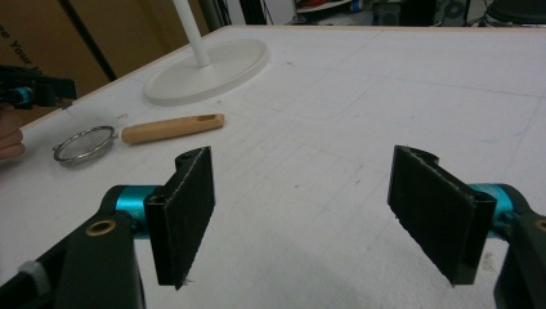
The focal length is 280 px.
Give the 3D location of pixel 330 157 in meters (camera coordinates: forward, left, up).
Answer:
(0.224, -0.046, -0.003)

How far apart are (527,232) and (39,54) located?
2.092 m

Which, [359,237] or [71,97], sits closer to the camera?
[359,237]

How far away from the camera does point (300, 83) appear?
341 mm

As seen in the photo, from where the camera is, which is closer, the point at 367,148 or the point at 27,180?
the point at 367,148

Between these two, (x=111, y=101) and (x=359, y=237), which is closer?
(x=359, y=237)

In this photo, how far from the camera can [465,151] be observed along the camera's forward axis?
19.4 cm

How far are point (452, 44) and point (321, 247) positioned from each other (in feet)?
0.983

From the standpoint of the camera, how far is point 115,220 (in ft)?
0.219

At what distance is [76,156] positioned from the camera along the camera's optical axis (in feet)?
1.039

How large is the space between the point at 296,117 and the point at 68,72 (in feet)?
6.261

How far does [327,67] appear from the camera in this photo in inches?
13.99

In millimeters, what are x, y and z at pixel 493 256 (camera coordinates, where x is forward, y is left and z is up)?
(124, -99, -46)

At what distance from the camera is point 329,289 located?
0.477 feet

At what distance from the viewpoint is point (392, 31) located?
1.288 feet

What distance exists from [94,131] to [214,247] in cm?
29.7

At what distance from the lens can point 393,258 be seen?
15.0 centimetres

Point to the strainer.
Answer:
(84, 146)
